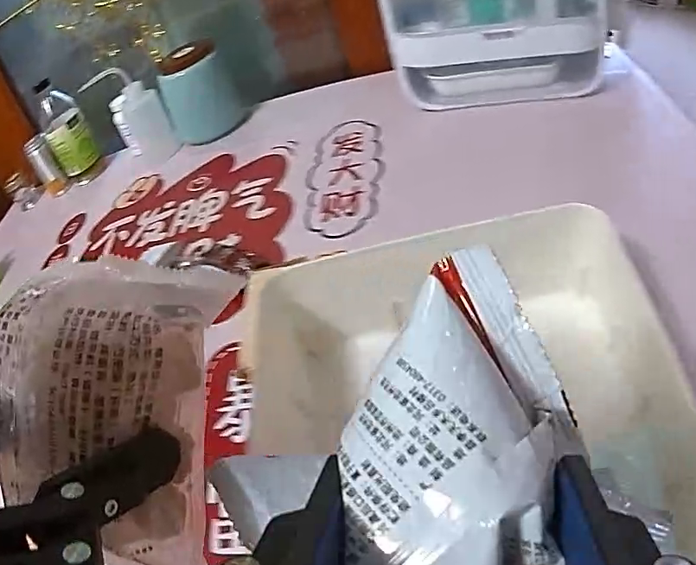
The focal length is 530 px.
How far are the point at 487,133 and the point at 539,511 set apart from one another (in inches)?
21.21

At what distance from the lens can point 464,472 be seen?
100 mm

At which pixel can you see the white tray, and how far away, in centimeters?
(635, 289), 27.7 centimeters

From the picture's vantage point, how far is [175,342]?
0.510ft

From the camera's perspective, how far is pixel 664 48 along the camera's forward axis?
2034 mm

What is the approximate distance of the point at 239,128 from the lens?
75.8 centimetres

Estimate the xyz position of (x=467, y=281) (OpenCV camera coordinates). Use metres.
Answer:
(0.030, 0.000, 0.132)

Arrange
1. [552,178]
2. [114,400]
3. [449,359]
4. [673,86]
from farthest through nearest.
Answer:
[673,86] > [552,178] > [114,400] > [449,359]

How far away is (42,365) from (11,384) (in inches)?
0.59

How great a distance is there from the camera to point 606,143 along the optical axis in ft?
1.657

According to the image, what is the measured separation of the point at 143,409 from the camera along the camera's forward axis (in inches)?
6.04

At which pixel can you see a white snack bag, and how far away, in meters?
(435, 453), 0.105 meters

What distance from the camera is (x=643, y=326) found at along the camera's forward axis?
27.6 centimetres

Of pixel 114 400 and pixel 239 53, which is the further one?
pixel 239 53

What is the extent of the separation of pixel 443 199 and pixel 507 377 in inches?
16.21

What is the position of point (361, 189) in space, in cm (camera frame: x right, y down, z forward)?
(1.3, -9.9, 56.0)

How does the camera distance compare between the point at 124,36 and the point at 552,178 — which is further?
the point at 124,36

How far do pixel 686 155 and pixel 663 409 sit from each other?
0.338 meters

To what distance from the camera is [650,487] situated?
0.247 meters
